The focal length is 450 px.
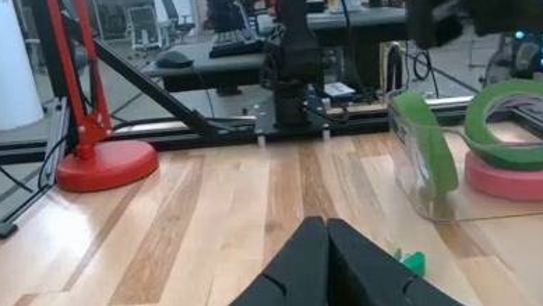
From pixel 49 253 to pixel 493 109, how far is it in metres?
0.534

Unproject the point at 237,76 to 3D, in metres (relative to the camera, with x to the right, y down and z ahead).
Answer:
(-0.086, -0.200, 1.192)

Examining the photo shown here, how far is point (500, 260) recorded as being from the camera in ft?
1.283

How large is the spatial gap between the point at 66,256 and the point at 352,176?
0.353 meters

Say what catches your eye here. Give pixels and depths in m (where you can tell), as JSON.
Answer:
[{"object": "red-pink roll", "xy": [519, 178], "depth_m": 0.481}, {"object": "green roll", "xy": [519, 120]}]

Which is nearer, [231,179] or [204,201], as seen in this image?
[204,201]

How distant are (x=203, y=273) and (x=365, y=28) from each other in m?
0.882

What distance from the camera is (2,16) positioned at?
3.270 meters

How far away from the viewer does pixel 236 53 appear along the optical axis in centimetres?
131.2

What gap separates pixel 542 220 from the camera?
0.445m

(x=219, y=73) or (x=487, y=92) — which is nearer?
(x=487, y=92)

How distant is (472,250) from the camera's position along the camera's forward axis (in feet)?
1.351

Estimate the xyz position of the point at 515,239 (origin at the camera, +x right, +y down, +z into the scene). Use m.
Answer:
(0.231, 0.082, 0.419)

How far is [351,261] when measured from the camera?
0.079m

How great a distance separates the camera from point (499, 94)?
0.539 metres

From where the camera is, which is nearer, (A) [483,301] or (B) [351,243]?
(B) [351,243]

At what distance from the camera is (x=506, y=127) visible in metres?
0.666

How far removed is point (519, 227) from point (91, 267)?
1.399 feet
